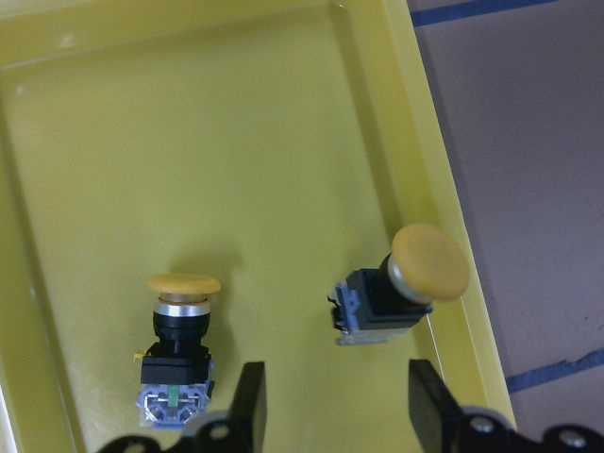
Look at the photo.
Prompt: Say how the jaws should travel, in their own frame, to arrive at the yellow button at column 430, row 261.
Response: 4.5 centimeters right, 3.7 centimeters up, 4.2 centimeters forward

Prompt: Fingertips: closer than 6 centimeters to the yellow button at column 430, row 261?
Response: no

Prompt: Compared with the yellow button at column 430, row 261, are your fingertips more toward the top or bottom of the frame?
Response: bottom

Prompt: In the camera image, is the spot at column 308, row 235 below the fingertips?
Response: no

